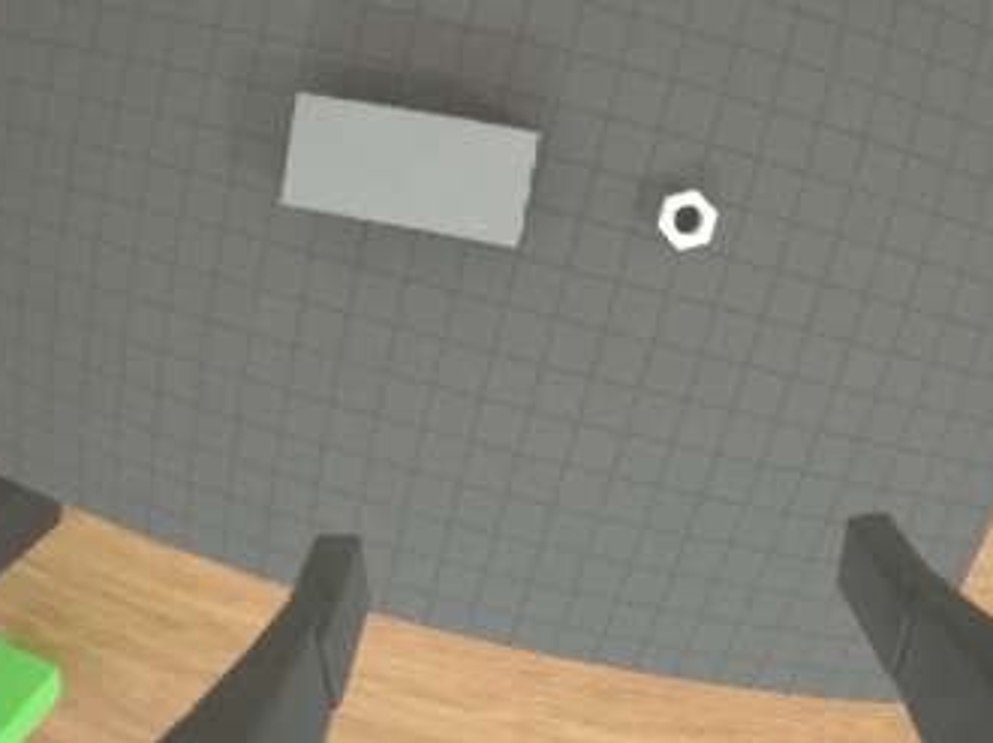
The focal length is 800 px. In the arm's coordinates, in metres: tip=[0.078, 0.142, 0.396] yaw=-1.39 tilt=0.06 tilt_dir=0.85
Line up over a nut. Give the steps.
Nut: pixel (702, 224)
Going straight down, the gripper lands at: (579, 248)
Offset right in the image ≈ 0.062 m
Offset up in the image ≈ 0.013 m
Image right, in the arm's axes = (cos(yaw), sin(yaw)) = (cos(-1.39), sin(-1.39)) = (0.180, -0.984)
Image up, in the arm's axes = (-sin(yaw), cos(yaw)) = (0.984, 0.180)
Move = offset right · image right + offset up · image up = 0.062 · (0.180, -0.984) + 0.013 · (0.984, 0.180) = (0.024, -0.059) m
Target = tip + move = (0.078, 0.142) + (0.024, -0.059) = (0.102, 0.083) m
Length of the move = √(0.024² + (-0.059)²) = 0.064 m
Lined up to begin with (within 0.02 m)? 0.064 ≥ 0.02, so no
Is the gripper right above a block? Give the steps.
Block: pixel (410, 166)
Going straight down, the gripper lands at: (579, 248)
Offset right in the image ≈ -0.080 m
Offset up in the image ≈ 0.047 m
Image right, in the arm's axes = (cos(yaw), sin(yaw)) = (cos(-1.39), sin(-1.39)) = (0.180, -0.984)
Image up, in the arm's axes = (-sin(yaw), cos(yaw)) = (0.984, 0.180)
Move = offset right · image right + offset up · image up = -0.080 · (0.180, -0.984) + 0.047 · (0.984, 0.180) = (0.032, 0.087) m
Target = tip + move = (0.078, 0.142) + (0.032, 0.087) = (0.110, 0.229) m
Length of the move = √(0.032² + 0.087²) = 0.093 m
Lined up (within 0.02 m)? 0.093 ≥ 0.02, so no
